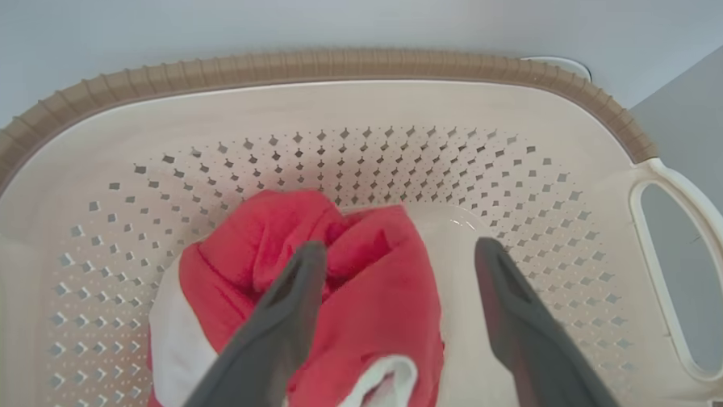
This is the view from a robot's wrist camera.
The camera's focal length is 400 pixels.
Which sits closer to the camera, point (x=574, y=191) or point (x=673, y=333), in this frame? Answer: point (x=673, y=333)
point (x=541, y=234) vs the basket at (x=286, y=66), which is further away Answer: point (x=541, y=234)
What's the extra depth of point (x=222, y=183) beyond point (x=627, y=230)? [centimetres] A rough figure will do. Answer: ~3 centimeters
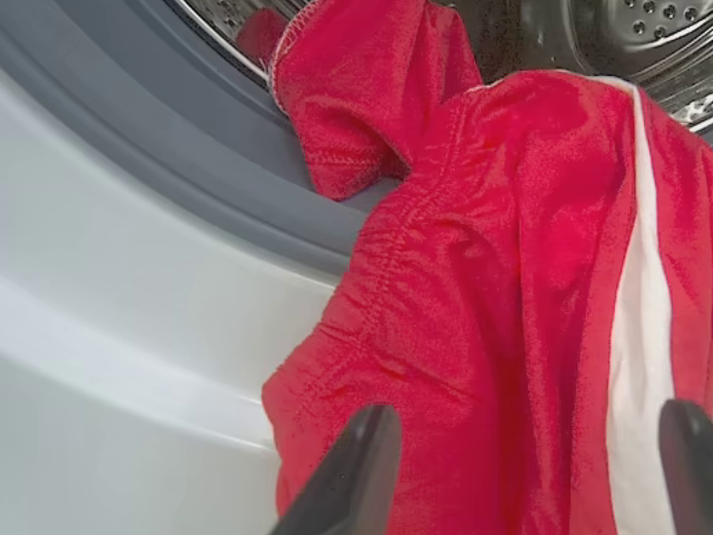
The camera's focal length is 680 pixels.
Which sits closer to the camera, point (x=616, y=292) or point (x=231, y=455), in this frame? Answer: point (x=616, y=292)
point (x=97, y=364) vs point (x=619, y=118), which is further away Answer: point (x=97, y=364)
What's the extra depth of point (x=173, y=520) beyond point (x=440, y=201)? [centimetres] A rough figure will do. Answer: ~11 centimeters
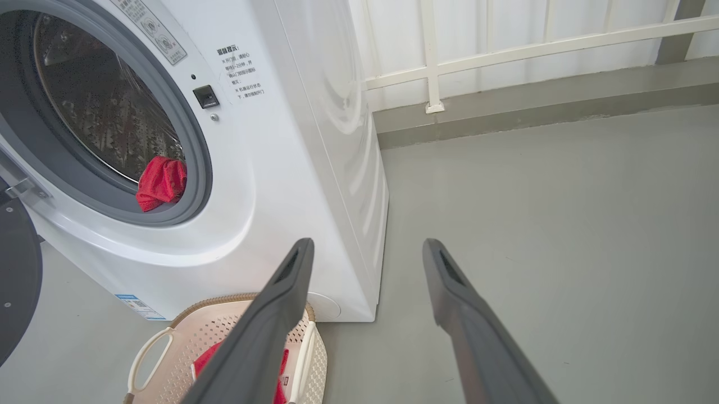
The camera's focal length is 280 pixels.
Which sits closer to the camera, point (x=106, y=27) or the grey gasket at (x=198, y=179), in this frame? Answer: point (x=106, y=27)
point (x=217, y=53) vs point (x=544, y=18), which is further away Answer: point (x=544, y=18)
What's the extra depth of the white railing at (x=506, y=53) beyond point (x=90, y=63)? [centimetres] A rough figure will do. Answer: ~47 centimeters
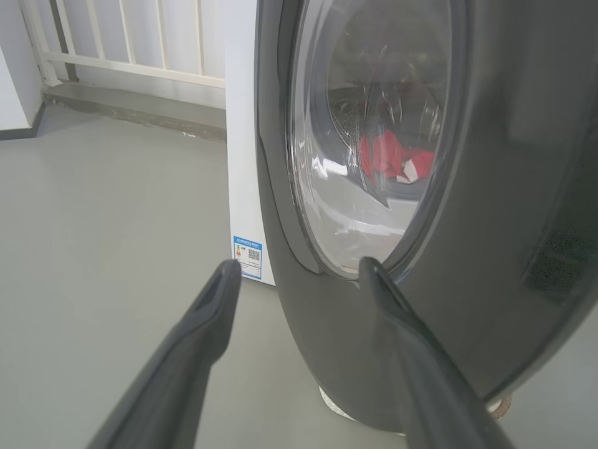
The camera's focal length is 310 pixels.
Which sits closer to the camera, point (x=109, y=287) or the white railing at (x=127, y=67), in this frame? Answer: point (x=109, y=287)
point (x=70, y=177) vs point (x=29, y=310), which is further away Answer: point (x=70, y=177)
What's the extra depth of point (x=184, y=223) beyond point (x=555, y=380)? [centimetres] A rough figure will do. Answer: ~26 centimeters
